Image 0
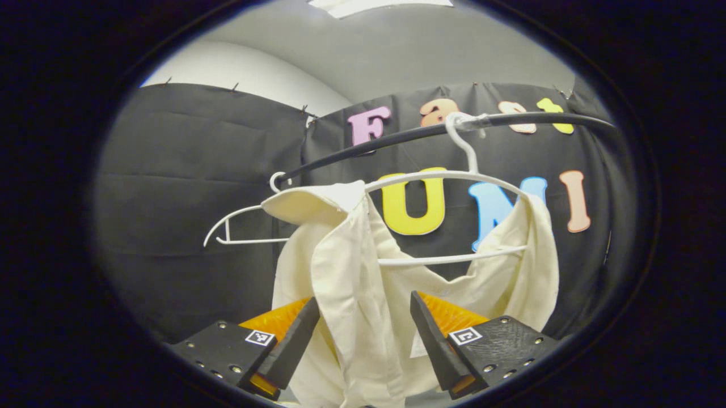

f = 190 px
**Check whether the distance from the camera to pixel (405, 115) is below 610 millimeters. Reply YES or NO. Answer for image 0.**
NO

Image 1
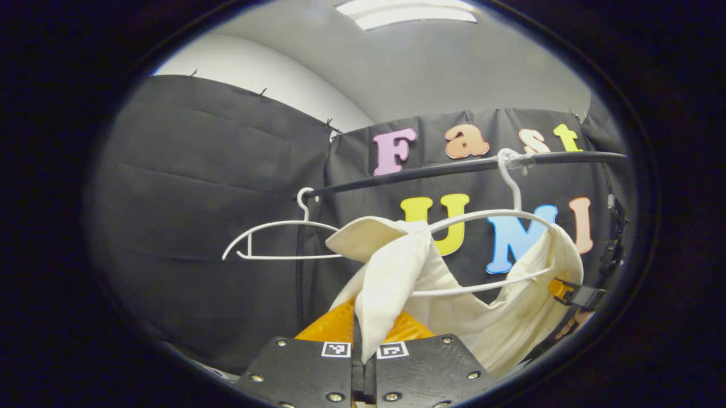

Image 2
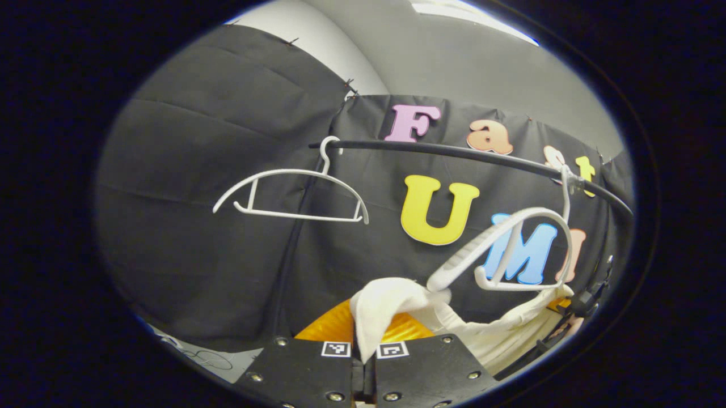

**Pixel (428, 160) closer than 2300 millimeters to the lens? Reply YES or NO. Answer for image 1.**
YES

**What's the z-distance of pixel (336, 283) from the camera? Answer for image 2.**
816 millimeters

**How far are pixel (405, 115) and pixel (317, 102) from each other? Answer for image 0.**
1549 millimeters

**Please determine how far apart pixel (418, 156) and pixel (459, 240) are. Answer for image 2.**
494 millimeters

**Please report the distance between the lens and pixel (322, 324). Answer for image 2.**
93 millimeters

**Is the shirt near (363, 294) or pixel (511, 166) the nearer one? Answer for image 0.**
the shirt near (363, 294)

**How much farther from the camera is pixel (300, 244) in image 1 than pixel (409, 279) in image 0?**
311 millimeters

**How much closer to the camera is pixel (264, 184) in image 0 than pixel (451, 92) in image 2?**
874 millimeters

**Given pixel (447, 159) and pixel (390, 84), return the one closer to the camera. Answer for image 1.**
pixel (447, 159)

